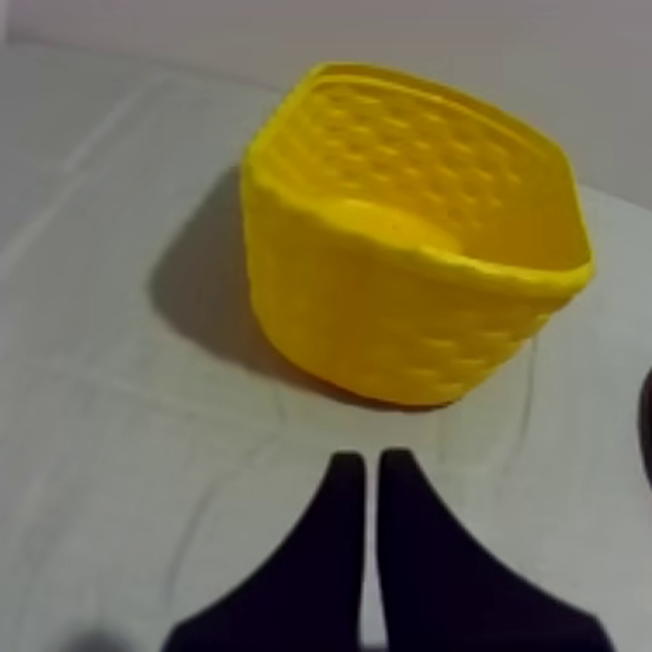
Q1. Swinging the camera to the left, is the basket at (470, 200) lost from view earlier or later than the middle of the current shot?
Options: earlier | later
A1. earlier

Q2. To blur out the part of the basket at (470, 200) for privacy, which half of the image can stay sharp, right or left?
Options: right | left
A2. left

